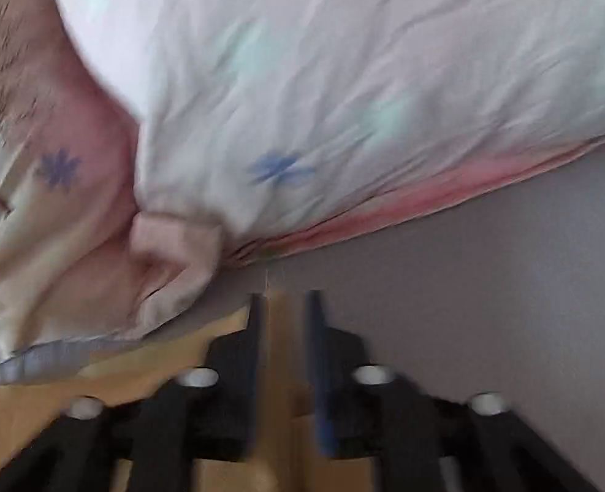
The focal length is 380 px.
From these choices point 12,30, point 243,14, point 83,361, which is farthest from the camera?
point 83,361

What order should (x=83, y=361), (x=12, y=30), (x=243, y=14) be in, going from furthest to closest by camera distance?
(x=83, y=361) → (x=12, y=30) → (x=243, y=14)

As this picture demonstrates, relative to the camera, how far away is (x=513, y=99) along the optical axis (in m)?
0.141

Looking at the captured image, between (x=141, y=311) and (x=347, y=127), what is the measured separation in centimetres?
14.9

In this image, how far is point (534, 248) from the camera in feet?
0.551

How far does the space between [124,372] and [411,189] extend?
0.607ft

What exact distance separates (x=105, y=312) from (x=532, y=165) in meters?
0.269

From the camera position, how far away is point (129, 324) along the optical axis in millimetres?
198

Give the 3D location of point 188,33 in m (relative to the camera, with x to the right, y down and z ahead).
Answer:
(-0.039, -0.072, 0.110)

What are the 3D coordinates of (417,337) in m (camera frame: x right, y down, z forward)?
(0.052, 0.042, 0.164)

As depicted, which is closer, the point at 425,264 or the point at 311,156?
the point at 311,156

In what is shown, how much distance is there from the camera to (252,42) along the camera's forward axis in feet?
0.366

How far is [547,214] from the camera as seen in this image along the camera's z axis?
17.5cm

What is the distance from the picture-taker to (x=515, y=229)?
17.8cm

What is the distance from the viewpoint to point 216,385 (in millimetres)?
76

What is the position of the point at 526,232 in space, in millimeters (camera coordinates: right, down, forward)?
(119, -5, 174)

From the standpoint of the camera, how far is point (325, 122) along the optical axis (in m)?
0.137

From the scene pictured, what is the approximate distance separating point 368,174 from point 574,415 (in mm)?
147

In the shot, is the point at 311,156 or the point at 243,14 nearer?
the point at 243,14

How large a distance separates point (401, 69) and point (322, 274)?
0.113 meters

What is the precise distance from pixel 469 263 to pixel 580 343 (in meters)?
0.072

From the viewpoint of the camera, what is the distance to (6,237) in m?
0.163

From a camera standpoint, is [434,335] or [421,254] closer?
[434,335]
